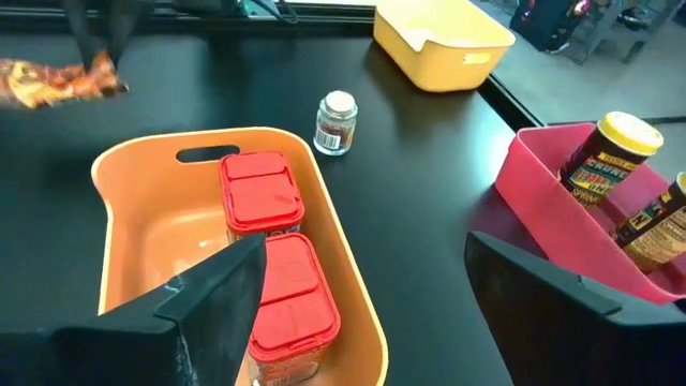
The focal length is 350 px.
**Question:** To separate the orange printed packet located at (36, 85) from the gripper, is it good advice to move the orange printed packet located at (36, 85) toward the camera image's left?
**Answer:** yes

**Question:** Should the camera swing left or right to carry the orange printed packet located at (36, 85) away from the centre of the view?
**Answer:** right

